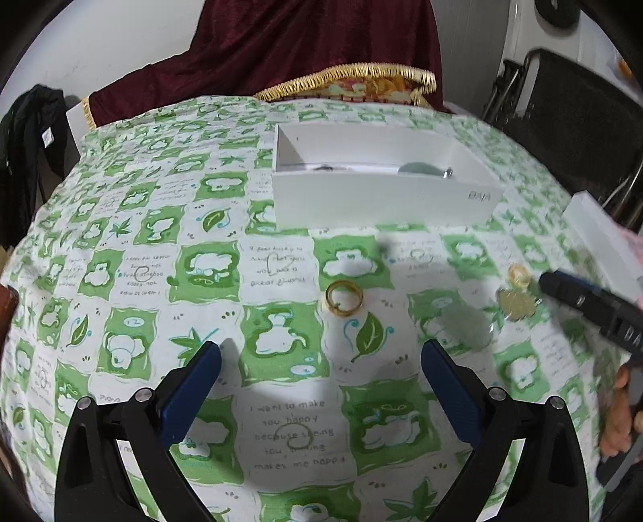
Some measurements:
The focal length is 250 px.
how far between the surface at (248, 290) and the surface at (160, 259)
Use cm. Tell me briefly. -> roughly 7.1 centimeters
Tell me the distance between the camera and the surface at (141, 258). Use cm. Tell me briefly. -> It's about 14.1 centimeters away.
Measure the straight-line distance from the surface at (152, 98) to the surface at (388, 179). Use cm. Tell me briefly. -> About 45.3 centimeters.
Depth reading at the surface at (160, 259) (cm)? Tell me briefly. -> 14.3 centimeters from the camera.
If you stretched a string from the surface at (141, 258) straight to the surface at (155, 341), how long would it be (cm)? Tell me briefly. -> Roughly 6.8 centimeters in a straight line.
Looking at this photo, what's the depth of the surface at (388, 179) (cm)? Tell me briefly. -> Looks like 14.4 centimeters.
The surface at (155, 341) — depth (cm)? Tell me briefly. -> Roughly 11.0 centimeters from the viewpoint.
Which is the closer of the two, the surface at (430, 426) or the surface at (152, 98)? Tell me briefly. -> The surface at (430, 426), I think.
